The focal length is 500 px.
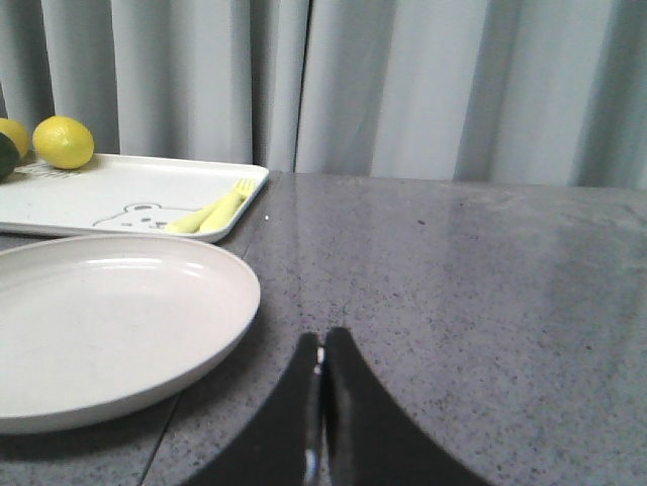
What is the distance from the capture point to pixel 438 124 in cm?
69.0

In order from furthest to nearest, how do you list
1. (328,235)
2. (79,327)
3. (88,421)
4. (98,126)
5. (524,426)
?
(98,126) > (328,235) > (79,327) > (524,426) > (88,421)

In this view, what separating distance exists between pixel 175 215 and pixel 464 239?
28.5cm

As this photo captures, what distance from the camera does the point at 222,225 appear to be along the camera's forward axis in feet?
1.486

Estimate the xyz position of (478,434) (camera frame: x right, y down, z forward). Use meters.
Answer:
(0.075, 0.096, 0.237)

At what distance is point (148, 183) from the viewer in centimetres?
59.2

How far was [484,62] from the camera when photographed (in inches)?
25.82

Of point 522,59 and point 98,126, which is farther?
point 98,126

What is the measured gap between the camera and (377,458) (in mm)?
66

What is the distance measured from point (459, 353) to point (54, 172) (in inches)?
21.32

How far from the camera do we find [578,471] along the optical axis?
8.64 inches

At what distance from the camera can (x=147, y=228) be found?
46.0 centimetres

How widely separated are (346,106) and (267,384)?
1.643ft

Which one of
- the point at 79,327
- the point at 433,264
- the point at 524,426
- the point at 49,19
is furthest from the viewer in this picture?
the point at 49,19

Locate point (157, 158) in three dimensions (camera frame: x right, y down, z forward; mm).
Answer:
(-218, -97, 668)

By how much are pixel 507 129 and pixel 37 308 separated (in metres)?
0.613

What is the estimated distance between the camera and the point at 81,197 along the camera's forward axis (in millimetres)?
531

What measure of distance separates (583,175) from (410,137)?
0.839 ft

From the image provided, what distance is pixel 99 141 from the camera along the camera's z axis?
2.394 ft

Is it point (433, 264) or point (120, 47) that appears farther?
point (120, 47)

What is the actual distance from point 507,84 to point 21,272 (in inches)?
24.08

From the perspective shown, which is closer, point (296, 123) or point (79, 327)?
point (79, 327)

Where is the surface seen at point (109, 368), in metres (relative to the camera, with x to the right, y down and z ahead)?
(-0.111, 0.072, 0.264)
